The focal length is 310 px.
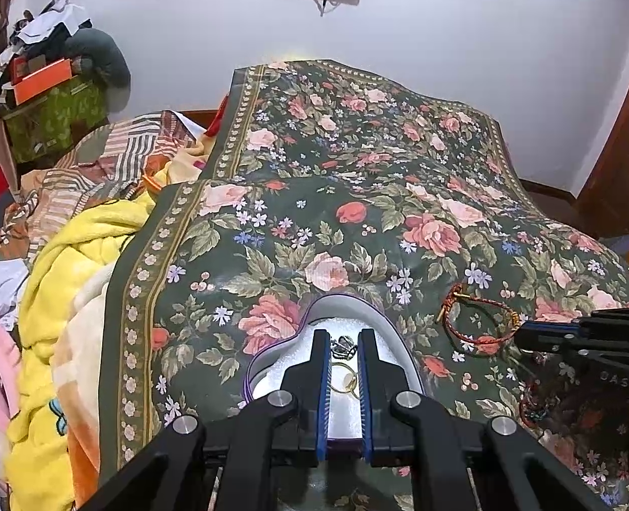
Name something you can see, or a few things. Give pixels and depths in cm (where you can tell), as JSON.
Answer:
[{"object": "dark charm", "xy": [343, 346]}, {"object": "bracelet", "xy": [475, 319]}, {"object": "box", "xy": [395, 340], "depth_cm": 17.8}, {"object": "rings", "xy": [345, 382]}]

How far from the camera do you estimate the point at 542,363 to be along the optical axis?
0.674ft

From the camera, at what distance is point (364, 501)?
12.6 centimetres

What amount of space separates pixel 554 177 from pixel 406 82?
4.453 ft

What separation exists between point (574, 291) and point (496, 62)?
5.083 ft

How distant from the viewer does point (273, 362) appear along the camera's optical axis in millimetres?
167

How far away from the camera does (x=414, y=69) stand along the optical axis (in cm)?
126.1

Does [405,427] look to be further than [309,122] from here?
No

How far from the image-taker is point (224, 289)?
224mm

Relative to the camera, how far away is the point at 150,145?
0.78 meters

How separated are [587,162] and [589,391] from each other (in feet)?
7.65

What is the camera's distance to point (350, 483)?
0.14 m

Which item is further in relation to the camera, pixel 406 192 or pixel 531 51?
pixel 531 51

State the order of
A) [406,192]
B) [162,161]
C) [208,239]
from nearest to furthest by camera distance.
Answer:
[208,239] < [406,192] < [162,161]

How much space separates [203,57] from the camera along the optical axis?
1175mm

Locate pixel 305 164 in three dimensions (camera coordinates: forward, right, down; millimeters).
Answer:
(506, -17, -152)

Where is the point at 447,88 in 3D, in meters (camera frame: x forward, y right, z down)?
(1.322, 0.662, -0.872)

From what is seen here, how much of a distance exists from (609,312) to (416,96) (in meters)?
0.72
